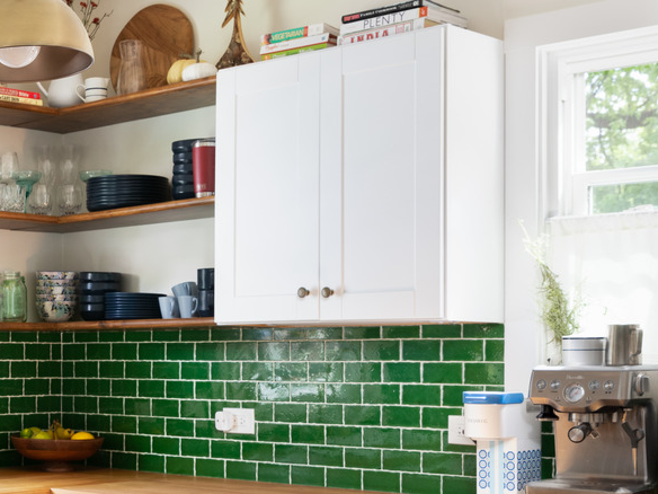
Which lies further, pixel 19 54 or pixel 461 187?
pixel 461 187

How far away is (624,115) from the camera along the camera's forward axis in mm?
3377

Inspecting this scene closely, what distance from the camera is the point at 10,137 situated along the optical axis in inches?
182

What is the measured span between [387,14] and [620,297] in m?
1.14

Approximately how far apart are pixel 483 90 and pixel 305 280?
0.81 m

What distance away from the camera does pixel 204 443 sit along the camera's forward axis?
13.7 feet

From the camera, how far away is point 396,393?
3.65 metres

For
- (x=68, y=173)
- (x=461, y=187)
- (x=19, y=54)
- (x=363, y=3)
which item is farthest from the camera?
(x=68, y=173)

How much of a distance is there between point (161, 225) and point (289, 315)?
115 cm

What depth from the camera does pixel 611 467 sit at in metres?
2.84

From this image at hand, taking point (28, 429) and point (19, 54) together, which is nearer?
point (19, 54)

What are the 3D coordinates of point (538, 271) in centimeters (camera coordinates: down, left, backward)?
(8, -65, -334)

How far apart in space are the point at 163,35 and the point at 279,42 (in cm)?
92

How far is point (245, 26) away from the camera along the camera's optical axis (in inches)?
164

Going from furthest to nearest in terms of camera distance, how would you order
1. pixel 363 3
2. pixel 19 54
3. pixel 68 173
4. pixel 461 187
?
1. pixel 68 173
2. pixel 363 3
3. pixel 461 187
4. pixel 19 54

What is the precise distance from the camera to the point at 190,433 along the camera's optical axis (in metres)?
4.21

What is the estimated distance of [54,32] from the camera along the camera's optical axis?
2521mm

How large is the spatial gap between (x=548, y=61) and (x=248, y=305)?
1246 mm

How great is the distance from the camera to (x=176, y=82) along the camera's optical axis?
13.2 ft

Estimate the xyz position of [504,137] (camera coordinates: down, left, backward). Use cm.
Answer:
(-35, -56, -343)

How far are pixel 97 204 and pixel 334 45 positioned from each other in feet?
4.05

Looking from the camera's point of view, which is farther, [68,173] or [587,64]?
[68,173]

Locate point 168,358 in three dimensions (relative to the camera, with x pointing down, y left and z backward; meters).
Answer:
(0.45, 0.65, -4.32)
